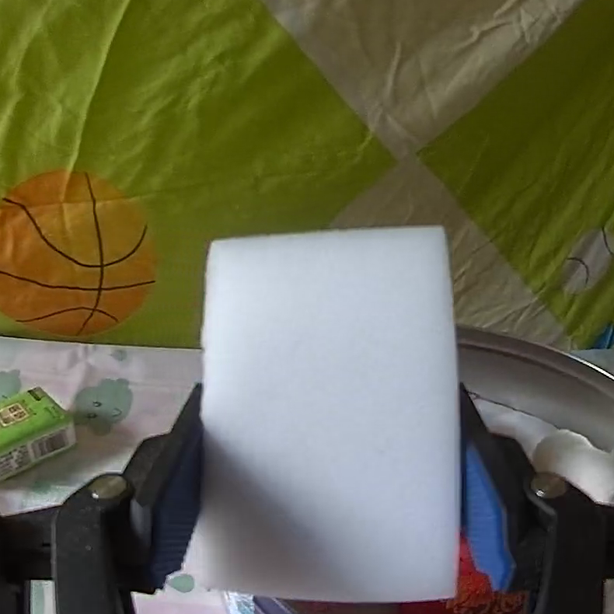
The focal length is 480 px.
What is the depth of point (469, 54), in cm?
30.7
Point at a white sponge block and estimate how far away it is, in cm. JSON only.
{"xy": [331, 361], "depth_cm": 10.0}
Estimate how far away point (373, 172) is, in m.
0.339
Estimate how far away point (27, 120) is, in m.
0.260
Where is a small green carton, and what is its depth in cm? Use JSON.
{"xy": [24, 428], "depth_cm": 22.9}
